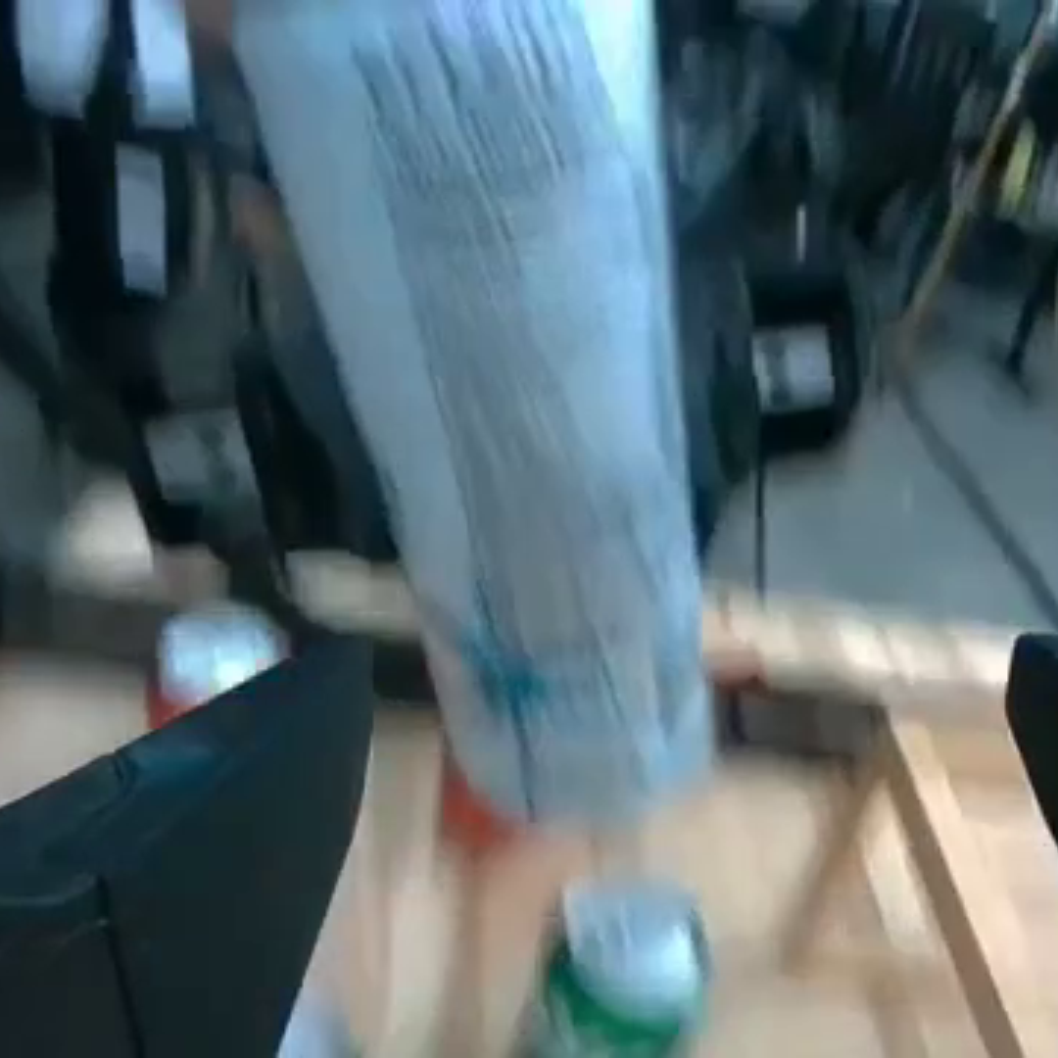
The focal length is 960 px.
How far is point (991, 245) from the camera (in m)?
4.571
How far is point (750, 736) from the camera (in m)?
0.622
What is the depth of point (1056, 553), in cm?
295.6
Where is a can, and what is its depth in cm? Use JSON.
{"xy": [621, 1000], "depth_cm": 32.6}
